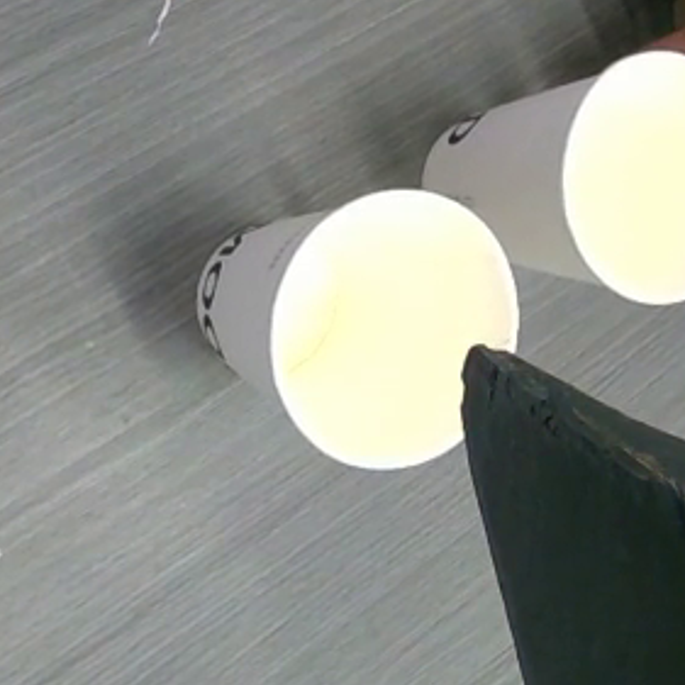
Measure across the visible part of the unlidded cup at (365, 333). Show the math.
Physical size ~ 8.3 cm
Edge pixels: (330, 212), (404, 467)
Apparent size = sqrt((404 - 330)**2 + (467 - 212)**2) = 266 px
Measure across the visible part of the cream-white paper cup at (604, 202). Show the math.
Physical size ~ 8.0 cm
Edge pixels: (561, 88), (643, 302)
Apparent size = sqrt((643 - 561)**2 + (302 - 88)**2) = 229 px
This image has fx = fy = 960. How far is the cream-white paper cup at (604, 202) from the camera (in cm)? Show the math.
Distance = focal length * physical size / apparent size = 960 * 8.0 / 229 = 33.5 cm
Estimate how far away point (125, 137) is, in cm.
38.2
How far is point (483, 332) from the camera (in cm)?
31.5
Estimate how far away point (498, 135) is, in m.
0.369
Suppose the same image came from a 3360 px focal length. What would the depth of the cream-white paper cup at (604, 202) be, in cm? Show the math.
Distance = focal length * physical size / apparent size = 3360 * 8.0 / 229 = 117.4 cm
